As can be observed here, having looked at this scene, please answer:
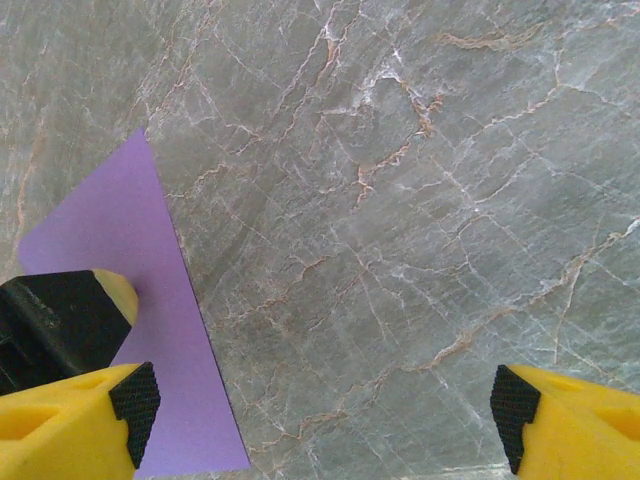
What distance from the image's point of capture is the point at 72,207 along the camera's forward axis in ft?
0.867

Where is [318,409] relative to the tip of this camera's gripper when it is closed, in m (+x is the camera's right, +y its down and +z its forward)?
(-0.003, 0.039, 0.074)

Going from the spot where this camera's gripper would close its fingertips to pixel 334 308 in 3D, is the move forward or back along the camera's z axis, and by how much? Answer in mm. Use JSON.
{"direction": "forward", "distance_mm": 66}

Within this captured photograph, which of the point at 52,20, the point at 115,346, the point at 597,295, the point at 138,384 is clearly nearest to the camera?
the point at 138,384

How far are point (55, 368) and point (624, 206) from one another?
0.216m

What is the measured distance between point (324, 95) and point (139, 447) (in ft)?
0.426

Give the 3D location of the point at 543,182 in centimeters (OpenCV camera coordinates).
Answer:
(6.6, -1.6, 11.7)

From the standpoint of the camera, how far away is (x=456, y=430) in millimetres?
136

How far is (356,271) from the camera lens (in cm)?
15.3

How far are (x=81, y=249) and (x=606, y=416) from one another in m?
0.290

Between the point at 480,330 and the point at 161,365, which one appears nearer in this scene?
the point at 480,330

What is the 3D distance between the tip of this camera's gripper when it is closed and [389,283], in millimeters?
60

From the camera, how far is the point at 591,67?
0.355 feet

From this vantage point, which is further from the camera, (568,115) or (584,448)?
(568,115)

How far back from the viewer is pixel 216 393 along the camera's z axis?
0.201 meters

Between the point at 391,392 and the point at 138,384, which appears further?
the point at 391,392

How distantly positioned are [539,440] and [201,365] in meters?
0.171

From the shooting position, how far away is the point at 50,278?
0.579 feet

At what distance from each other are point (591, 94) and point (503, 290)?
0.203 ft

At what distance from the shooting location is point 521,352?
0.405 feet

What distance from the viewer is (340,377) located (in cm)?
16.0

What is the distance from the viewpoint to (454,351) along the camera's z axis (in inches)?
5.30

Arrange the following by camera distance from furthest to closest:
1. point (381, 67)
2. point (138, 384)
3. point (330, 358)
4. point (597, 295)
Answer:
point (330, 358), point (381, 67), point (597, 295), point (138, 384)

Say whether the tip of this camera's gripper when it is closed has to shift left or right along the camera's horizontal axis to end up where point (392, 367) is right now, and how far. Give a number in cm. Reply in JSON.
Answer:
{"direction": "right", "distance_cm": 2.6}

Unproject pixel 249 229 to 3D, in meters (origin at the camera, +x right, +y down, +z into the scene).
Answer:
(-0.034, -0.003, 0.180)

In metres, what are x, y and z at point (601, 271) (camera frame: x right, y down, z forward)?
(0.079, 0.010, 0.111)
